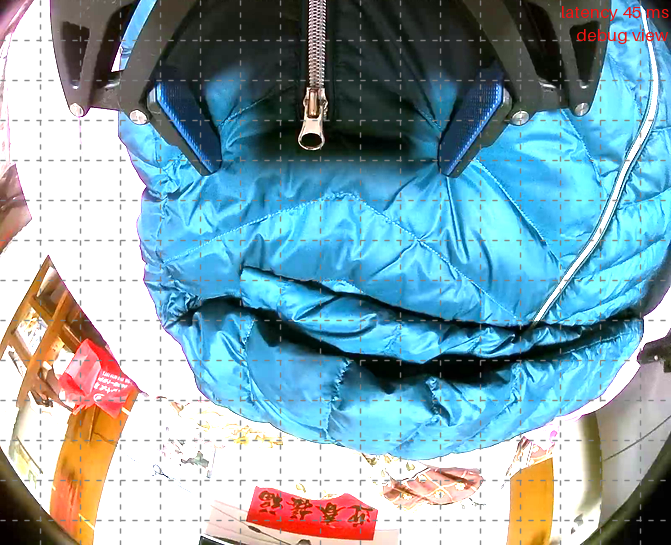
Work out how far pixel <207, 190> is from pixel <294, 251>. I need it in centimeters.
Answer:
My estimate is 5.0 cm.
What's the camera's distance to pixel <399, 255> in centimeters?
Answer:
I'd estimate 11.7 cm.
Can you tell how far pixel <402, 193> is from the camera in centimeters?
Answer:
Roughly 10.0 cm from the viewpoint.
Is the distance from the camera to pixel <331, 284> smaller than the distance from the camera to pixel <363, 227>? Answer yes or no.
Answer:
no
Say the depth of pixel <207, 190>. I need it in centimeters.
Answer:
Depth: 10.5 cm.
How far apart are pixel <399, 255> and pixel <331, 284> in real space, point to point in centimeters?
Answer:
Around 4.0 cm, point to point.
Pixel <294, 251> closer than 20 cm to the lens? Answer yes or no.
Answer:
yes
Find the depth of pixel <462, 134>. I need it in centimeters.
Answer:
Pixel <462, 134> sits about 7.4 cm away.
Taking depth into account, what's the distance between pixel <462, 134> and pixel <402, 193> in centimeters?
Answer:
It's about 3.5 cm.
